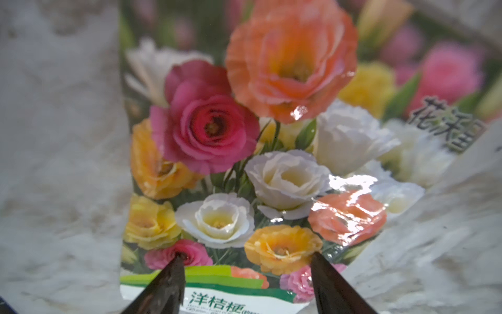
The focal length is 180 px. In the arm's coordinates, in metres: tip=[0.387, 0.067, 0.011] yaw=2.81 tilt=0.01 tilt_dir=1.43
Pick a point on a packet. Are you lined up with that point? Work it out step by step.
Packet: pixel (304, 111)
Where the gripper would land: (248, 263)
Gap right in the picture ≈ 0.018 m
Gap up in the picture ≈ 0.077 m
Picture right, in the arm's axes = (cos(yaw), sin(yaw)) = (cos(2.81), sin(2.81)) = (-0.946, 0.326)
Picture up, in the arm's axes = (-sin(yaw), cos(yaw)) = (-0.326, -0.946)
Move = gap right × picture right + gap up × picture up = 0.018 × (-0.946, 0.326) + 0.077 × (-0.326, -0.946) = (-0.042, -0.067) m
New position = tip + move = (0.387, 0.067) + (-0.042, -0.067) = (0.345, 0.000) m
Distance to move = √((-0.042)² + (-0.067)²) = 0.079 m
Lined up (within 0.02 m)? 0.079 ≥ 0.02, so no
